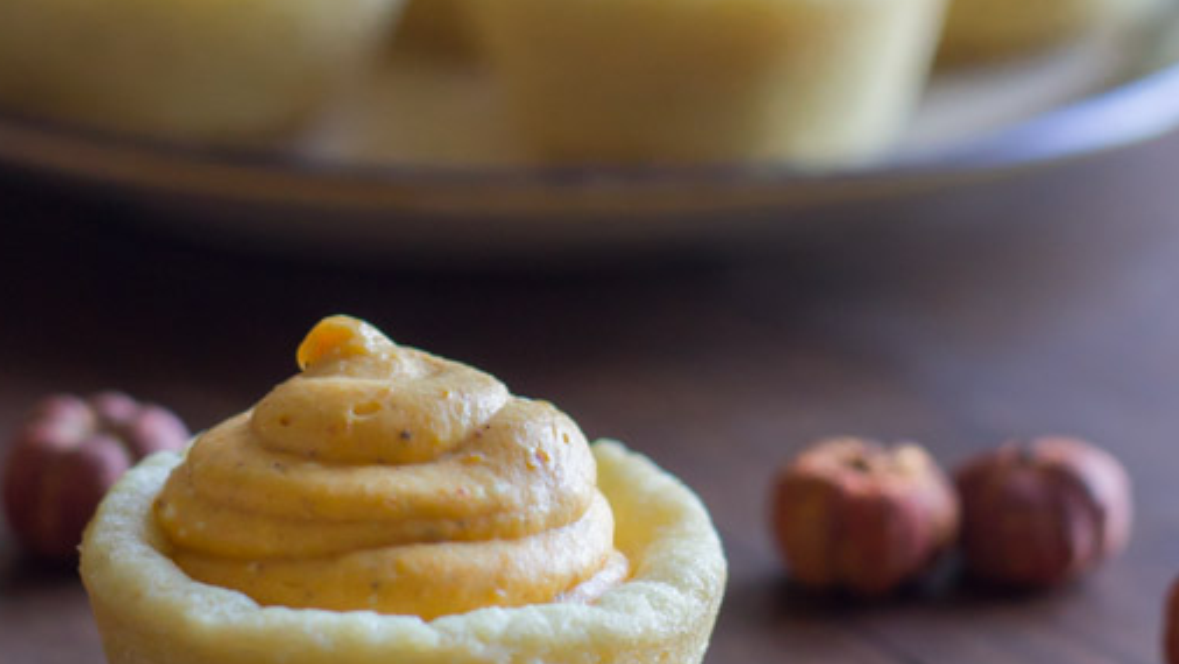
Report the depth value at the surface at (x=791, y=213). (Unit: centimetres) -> Close to 41.0 centimetres.
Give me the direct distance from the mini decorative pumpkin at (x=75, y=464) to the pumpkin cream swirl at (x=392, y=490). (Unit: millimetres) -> Roughly 56 millimetres.
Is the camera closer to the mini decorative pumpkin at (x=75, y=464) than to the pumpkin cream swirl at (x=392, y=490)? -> no
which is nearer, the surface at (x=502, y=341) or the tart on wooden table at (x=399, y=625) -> the tart on wooden table at (x=399, y=625)
